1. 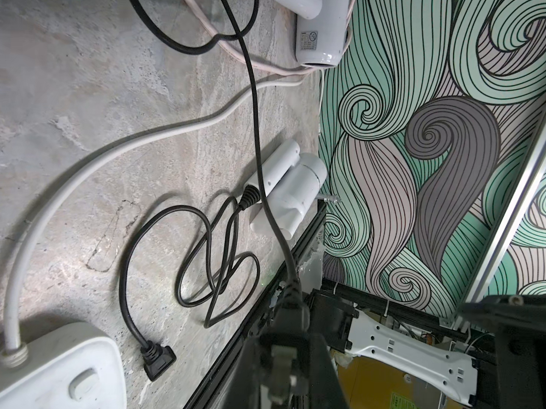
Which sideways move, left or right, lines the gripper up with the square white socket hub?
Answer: left
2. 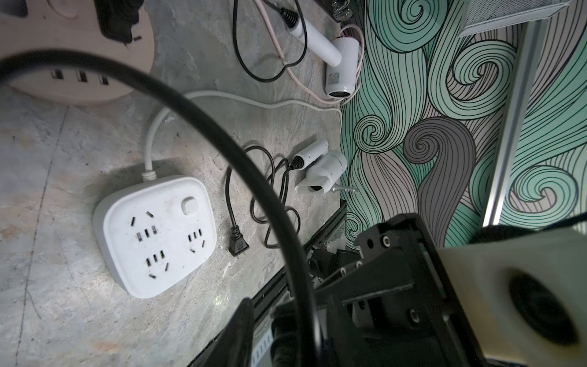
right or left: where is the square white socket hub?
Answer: left
